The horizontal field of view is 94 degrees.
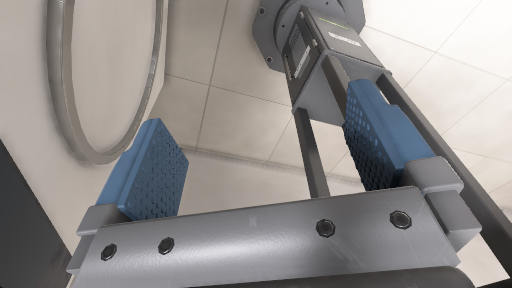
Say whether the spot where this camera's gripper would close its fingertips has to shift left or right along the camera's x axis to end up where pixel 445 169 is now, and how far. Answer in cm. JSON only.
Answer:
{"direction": "right", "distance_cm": 5.5}

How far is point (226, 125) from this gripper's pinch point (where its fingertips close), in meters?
1.10

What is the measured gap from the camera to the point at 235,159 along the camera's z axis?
54.86 inches

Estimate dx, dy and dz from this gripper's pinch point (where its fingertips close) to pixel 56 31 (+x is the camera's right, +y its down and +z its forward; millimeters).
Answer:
(-228, -120, 141)

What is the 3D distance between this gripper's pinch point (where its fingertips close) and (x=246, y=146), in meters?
1.20

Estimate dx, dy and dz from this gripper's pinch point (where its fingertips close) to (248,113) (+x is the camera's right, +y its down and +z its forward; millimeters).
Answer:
(-37, -140, 1035)

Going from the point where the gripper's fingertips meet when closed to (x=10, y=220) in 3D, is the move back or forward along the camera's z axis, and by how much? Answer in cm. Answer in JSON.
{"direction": "forward", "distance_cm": 12.3}

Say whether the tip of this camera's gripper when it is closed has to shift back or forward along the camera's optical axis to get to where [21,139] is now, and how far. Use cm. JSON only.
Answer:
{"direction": "forward", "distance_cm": 13.7}

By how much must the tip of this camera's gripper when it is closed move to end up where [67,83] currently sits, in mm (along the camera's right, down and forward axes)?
(-241, -68, 173)

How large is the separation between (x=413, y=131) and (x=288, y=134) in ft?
3.93

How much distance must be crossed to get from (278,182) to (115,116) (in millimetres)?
990

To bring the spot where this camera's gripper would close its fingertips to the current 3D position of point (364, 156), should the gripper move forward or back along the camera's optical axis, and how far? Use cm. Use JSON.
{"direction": "back", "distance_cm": 2.8}

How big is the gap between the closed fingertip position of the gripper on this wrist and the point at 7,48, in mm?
266

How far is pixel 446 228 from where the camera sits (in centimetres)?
6.1

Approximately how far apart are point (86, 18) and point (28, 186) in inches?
9.51

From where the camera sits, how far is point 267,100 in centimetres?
111.4

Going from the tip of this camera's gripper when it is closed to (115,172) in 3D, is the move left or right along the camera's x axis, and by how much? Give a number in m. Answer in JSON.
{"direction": "left", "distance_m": 0.060}

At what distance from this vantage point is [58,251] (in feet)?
1.30

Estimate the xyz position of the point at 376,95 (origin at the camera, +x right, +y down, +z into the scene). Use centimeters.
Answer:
(5.0, -2.0, 9.9)

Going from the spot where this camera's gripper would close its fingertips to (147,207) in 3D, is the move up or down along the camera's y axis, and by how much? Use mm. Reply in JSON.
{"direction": "down", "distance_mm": 36}
